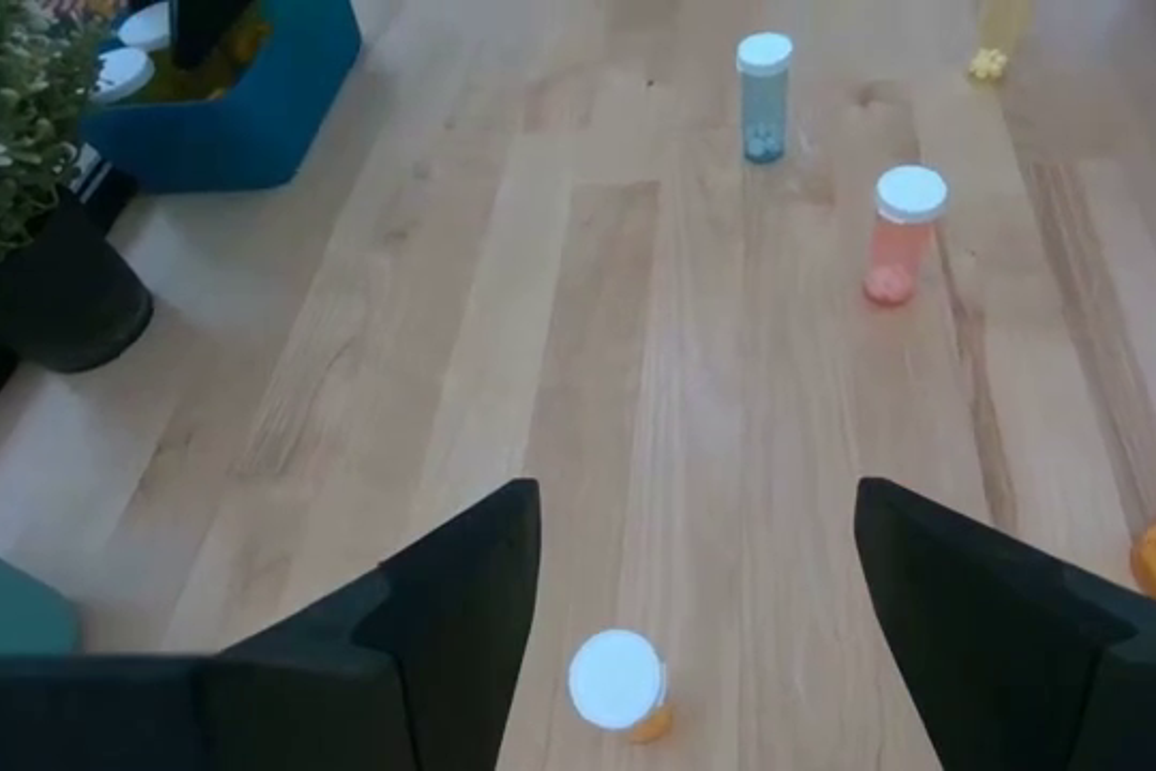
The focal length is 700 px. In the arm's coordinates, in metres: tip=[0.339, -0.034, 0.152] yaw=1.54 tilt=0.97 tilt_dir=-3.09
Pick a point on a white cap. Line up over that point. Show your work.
White cap: pixel (617, 684)
Where the gripper would land: (724, 711)
Error right in the picture ~ -0.028 m
Error up in the picture ~ -0.004 m
Picture right, in the arm's axes = (cos(yaw), sin(yaw)) = (cos(1.54), sin(1.54)) = (0.031, 1.000)
Picture up, in the arm's axes = (-sin(yaw), cos(yaw)) = (-1.000, 0.031)
Move = error right * picture right + error up * picture up = -0.028 * (0.031, 1.000) + (-0.004) * (-1.000, 0.031) = (0.003, -0.028) m
New position = tip + move = (0.339, -0.034) + (0.003, -0.028) = (0.342, -0.062) m
Distance to move = sqrt(0.003**2 + (-0.028)**2) = 0.028 m
Lined up before the move (within 0.02 m)? 0.028 >= 0.02, so no
